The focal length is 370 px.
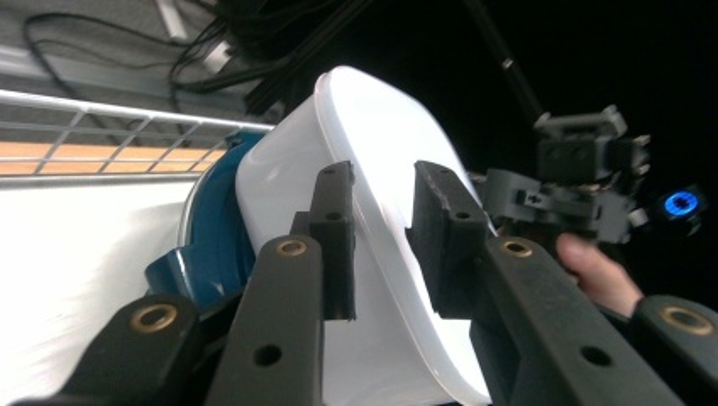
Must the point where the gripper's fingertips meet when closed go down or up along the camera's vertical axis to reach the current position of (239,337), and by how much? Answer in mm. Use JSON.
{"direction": "down", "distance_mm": 23}

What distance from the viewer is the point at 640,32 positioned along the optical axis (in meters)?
0.998

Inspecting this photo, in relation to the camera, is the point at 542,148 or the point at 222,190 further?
the point at 542,148

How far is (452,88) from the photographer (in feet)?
4.413

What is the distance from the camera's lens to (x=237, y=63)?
1.729 metres

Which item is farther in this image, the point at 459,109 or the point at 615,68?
the point at 459,109

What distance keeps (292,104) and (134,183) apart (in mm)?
1496

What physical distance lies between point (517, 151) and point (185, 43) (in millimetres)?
1399

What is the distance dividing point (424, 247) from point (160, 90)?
151.8 cm

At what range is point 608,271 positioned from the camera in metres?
0.243

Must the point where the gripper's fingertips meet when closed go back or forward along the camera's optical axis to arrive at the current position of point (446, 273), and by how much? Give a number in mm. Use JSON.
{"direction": "back", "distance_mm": 28}

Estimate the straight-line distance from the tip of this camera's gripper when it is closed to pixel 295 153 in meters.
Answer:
0.043

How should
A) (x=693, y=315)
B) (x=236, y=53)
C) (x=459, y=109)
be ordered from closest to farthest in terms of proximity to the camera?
(x=693, y=315) → (x=459, y=109) → (x=236, y=53)

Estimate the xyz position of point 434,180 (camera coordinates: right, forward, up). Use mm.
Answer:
(20, 96, 6)

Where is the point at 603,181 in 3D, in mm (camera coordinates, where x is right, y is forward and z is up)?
(168, 251, 15)

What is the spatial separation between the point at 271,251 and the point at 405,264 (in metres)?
0.048

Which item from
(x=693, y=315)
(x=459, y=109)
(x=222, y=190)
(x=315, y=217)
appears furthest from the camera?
(x=459, y=109)

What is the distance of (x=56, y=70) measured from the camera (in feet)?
3.513

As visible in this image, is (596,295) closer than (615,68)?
Yes

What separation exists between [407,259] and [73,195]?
0.165 meters

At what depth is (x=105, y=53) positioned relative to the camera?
122.5cm

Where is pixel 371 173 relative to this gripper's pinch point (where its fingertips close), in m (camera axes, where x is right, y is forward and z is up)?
(-0.001, 0.009, 0.005)

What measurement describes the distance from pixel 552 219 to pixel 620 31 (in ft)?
3.721

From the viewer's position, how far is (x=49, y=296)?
5.82 inches

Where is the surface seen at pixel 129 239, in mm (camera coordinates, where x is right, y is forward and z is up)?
(-116, 184, -18)

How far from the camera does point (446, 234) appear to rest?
0.077 m

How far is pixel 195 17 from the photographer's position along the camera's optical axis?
168.1 cm
